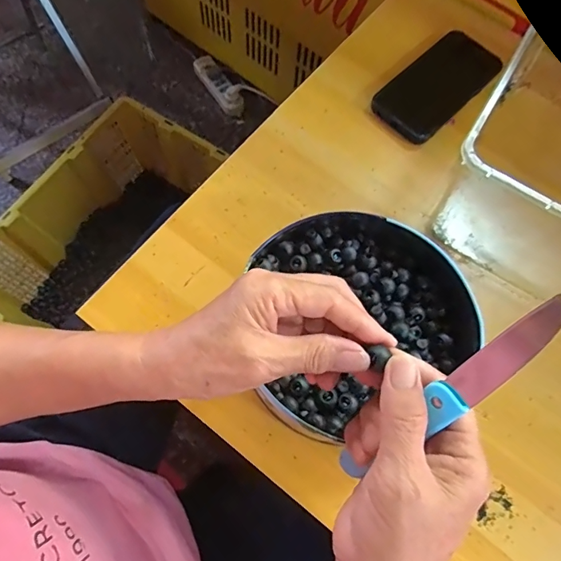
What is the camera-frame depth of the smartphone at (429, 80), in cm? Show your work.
Opposite edges: (390, 127), (479, 43)
True size across the line of sight ≈ 14.3 cm
Size in the image = √((479 − 390)² + (127 − 43)²) = 122 px
Focal length ≈ 420 px
Distance = focal length × true size ÷ size in the image = 420 × 14.3 ÷ 122 = 49.2 cm
